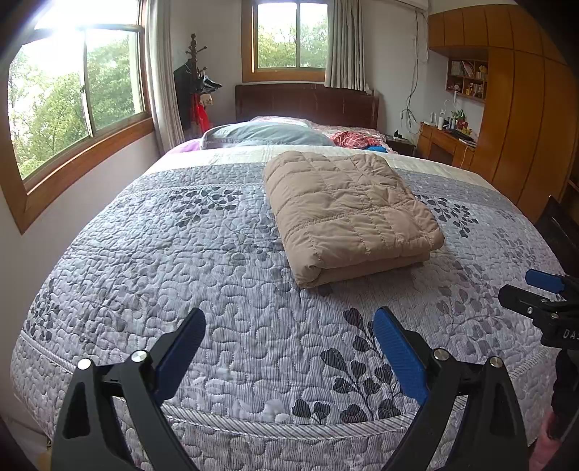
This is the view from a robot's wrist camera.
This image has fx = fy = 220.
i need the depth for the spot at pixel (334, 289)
28.8 centimetres.
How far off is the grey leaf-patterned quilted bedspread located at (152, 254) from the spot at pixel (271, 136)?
88.0 centimetres.
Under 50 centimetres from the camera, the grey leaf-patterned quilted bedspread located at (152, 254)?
Yes.
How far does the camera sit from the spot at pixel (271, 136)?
100.0 centimetres.
